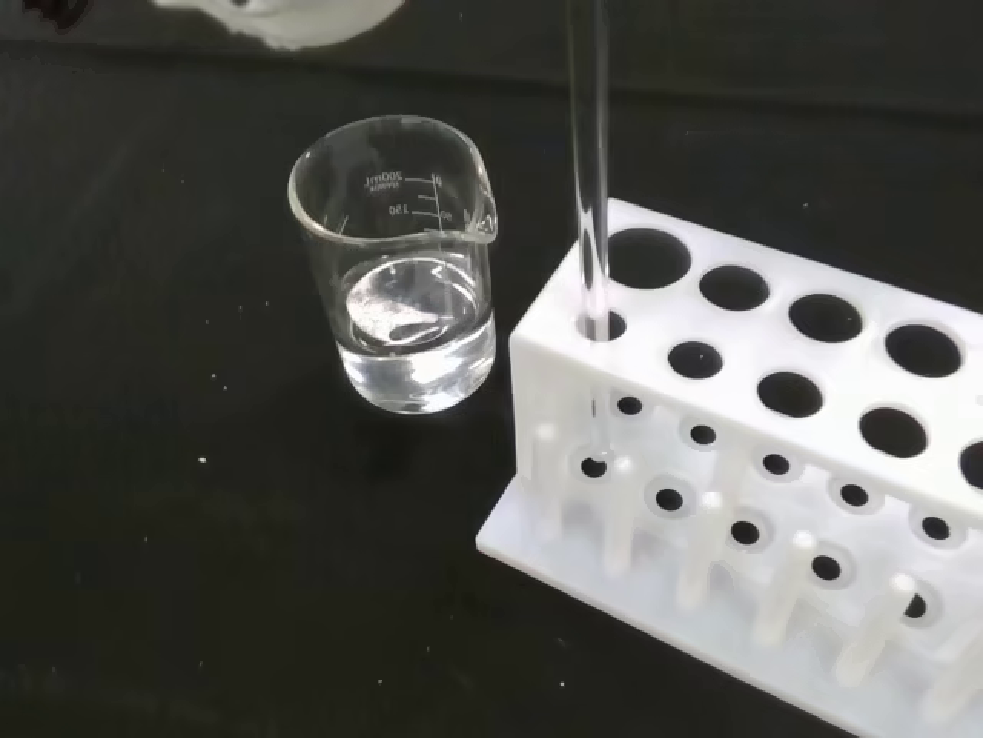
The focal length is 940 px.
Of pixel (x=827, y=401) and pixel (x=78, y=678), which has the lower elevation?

pixel (x=78, y=678)

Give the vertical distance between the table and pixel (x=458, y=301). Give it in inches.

2.2 inches

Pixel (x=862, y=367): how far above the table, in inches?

3.5 inches

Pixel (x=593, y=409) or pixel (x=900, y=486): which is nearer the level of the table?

pixel (x=593, y=409)

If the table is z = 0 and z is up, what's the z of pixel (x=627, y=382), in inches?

3.3 inches

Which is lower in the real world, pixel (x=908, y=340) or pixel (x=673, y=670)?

pixel (x=673, y=670)

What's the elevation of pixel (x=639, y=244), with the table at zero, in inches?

3.1 inches

